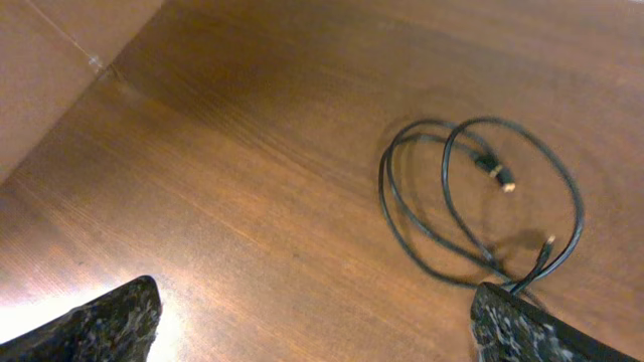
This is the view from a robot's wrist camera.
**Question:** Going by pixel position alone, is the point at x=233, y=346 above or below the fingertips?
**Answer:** The point at x=233, y=346 appears below the fingertips in the 2D image.

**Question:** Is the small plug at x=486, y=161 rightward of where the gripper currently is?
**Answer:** Yes.

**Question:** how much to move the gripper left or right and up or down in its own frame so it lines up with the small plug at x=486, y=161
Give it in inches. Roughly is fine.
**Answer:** Shift 7 in to the right and 3 in down.

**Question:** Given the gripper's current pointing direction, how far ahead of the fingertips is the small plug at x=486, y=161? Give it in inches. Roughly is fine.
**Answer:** 11 in along the approach axis.

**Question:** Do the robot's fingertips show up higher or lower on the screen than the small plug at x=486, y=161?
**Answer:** The robot's fingertips are lower in the frame.

